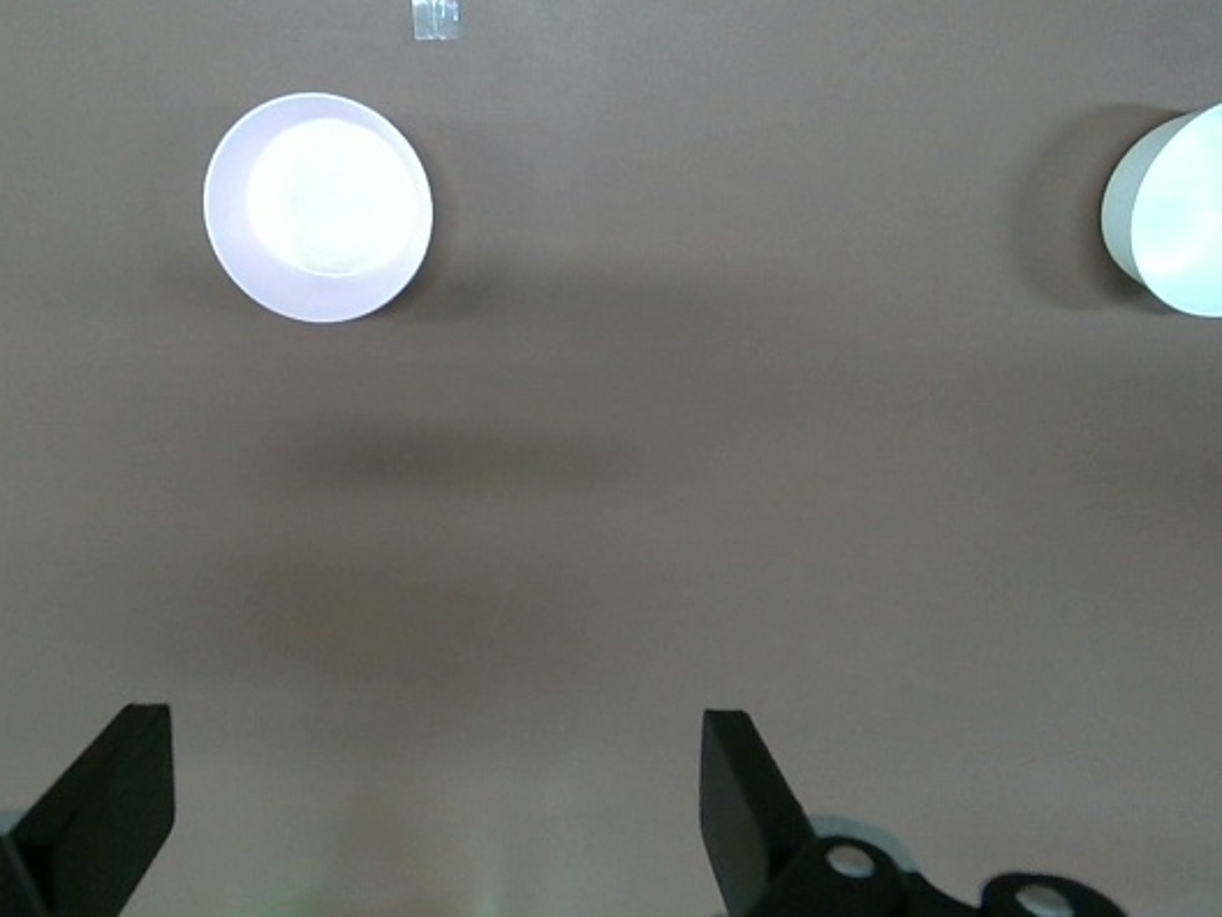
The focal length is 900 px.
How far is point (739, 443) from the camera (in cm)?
56.4
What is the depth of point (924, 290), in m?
0.534
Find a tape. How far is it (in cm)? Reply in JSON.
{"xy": [436, 10], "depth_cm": 48.2}
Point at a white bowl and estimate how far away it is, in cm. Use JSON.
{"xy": [1174, 211], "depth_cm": 49.3}
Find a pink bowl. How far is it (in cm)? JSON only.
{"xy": [318, 209], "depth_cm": 51.6}
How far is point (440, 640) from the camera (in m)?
0.608
